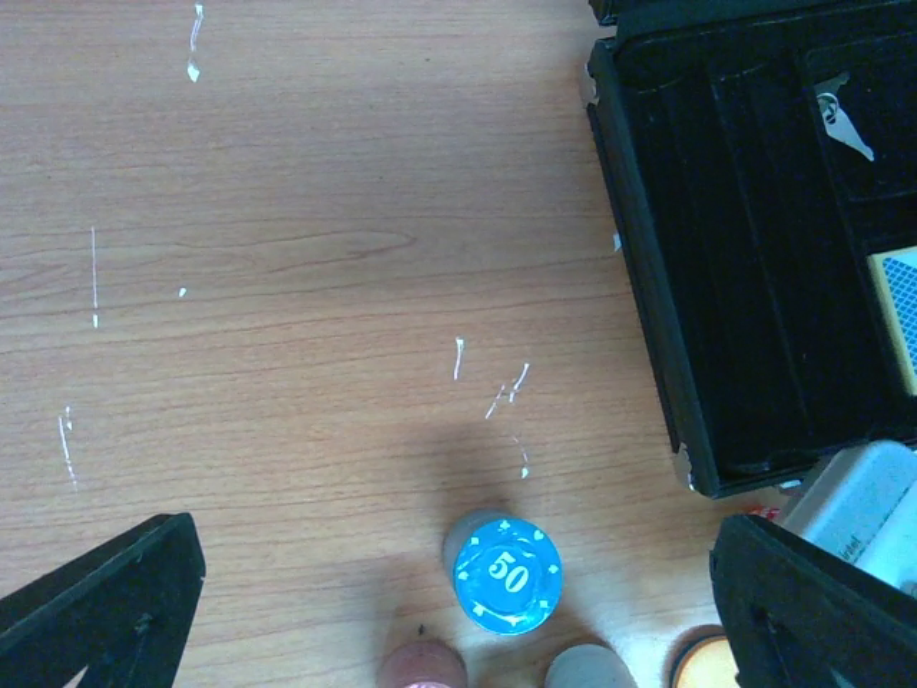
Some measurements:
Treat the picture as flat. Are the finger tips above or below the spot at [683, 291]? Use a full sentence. The finger tips appear below the spot at [683, 291] in the picture.
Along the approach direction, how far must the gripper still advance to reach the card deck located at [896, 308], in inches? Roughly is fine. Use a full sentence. Moving straight along its axis, the tool tip reaches the level of the card deck located at [896, 308] after 6 inches.
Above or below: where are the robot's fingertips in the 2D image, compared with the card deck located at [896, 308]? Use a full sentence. The robot's fingertips appear below the card deck located at [896, 308] in the 2D image.
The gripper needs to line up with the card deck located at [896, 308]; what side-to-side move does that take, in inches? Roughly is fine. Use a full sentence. Compared with the fingertips, the card deck located at [896, 308] sits off to the side by 8 inches to the right.
